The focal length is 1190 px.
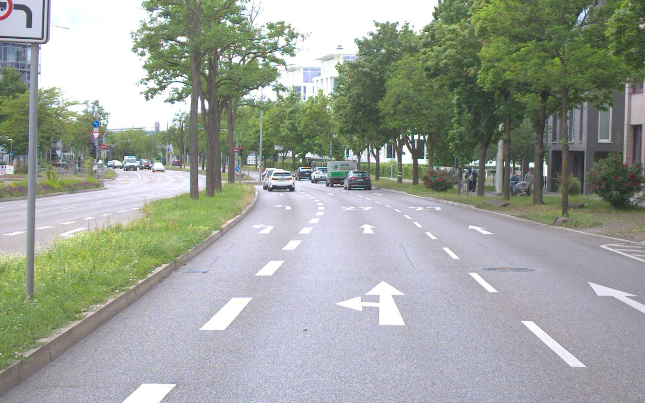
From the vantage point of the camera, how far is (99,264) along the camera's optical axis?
48.4 ft

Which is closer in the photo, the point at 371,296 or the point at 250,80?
the point at 371,296

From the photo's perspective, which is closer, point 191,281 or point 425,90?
point 191,281

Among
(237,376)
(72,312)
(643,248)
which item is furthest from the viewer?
(643,248)

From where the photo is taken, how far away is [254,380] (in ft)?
29.5

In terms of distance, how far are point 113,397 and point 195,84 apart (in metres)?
46.9

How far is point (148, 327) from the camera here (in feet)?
39.8

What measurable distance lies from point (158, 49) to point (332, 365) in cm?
4409

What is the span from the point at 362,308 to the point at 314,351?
3.46 meters

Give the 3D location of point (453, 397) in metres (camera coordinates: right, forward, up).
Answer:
(0.90, 8.23, -1.34)

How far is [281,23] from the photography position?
62.2 meters

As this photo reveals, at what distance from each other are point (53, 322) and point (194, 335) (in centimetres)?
143

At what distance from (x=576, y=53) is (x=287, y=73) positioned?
751 inches

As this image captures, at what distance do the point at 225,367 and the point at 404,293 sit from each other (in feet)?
20.5

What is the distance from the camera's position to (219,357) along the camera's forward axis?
10.1 m

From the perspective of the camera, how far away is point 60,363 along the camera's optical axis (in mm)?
9716

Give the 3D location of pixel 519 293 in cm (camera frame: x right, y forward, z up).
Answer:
(253, 1540, -118)

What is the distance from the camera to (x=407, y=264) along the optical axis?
20.2 metres

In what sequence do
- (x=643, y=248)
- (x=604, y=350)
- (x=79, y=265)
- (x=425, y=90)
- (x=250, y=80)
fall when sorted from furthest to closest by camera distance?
(x=425, y=90), (x=250, y=80), (x=643, y=248), (x=79, y=265), (x=604, y=350)

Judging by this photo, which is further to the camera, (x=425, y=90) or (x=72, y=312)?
(x=425, y=90)

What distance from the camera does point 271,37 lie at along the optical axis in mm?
51261

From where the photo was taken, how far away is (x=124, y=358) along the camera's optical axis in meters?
10.0

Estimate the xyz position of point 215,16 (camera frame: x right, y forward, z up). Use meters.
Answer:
(-4.10, 45.90, 7.08)
